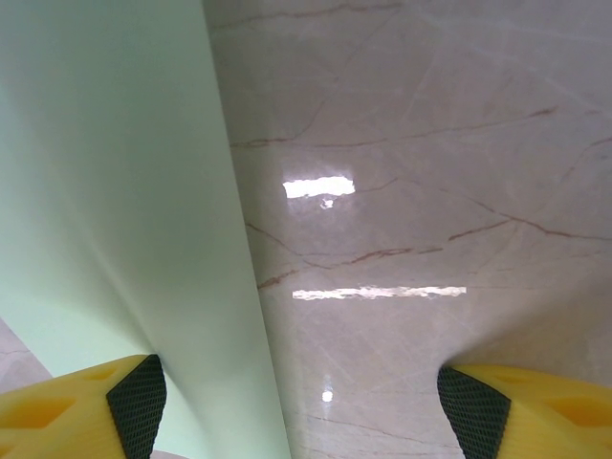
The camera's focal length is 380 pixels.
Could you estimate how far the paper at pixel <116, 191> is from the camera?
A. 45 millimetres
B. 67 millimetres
B
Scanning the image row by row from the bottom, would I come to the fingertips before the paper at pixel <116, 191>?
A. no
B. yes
B
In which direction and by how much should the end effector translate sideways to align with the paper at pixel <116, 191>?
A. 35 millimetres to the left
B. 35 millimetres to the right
A
